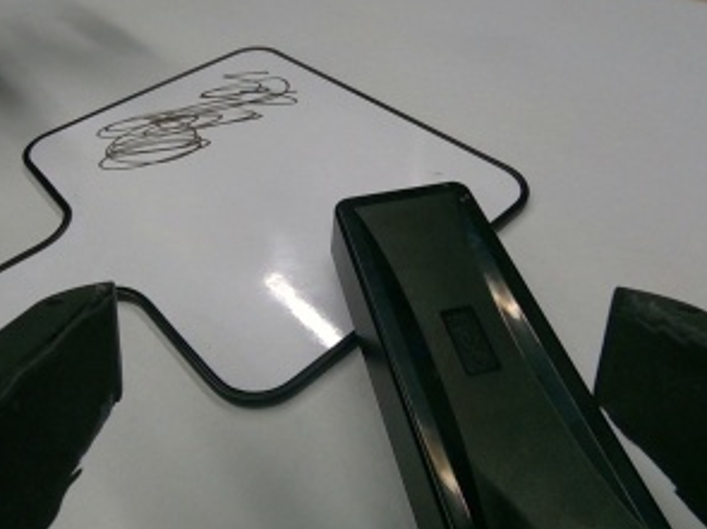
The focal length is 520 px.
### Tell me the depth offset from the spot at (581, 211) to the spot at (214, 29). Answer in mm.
126mm

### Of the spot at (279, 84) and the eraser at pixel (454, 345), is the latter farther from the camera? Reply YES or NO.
NO

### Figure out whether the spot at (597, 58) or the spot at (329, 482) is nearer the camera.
The spot at (329, 482)

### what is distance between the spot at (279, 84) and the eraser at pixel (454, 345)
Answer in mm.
205mm

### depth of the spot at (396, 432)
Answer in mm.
142mm

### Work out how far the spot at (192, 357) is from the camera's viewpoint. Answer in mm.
172mm

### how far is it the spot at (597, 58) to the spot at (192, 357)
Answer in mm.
284mm

